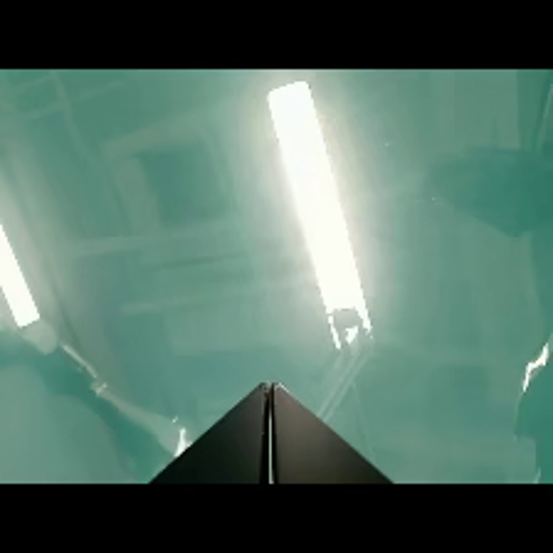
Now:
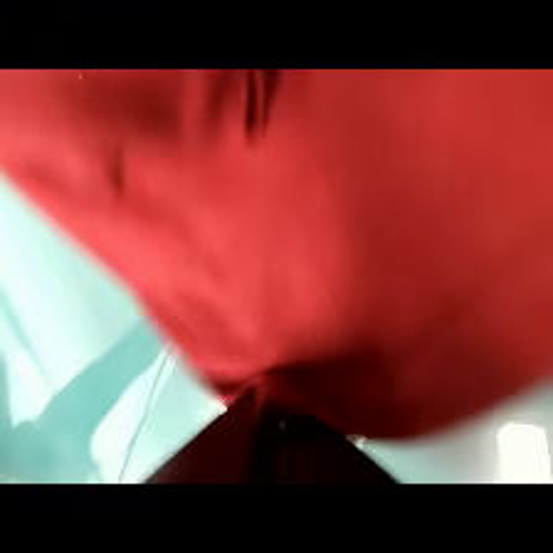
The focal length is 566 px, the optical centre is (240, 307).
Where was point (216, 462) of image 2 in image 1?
on the gripper
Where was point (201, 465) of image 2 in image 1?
on the gripper
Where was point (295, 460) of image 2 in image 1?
on the gripper
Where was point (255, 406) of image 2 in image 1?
on the gripper
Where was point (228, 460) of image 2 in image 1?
on the gripper
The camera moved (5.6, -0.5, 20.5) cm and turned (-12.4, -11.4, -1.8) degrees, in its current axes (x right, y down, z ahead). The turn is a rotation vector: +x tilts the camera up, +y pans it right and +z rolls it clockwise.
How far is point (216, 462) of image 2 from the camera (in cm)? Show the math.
Same point in image 1: it moves with the camera, so can't triangulate
Depth by eye ≈ 11.4 cm
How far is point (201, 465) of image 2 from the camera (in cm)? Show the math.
Same point in image 1: it moves with the camera, so can't triangulate
Depth by eye ≈ 11.3 cm
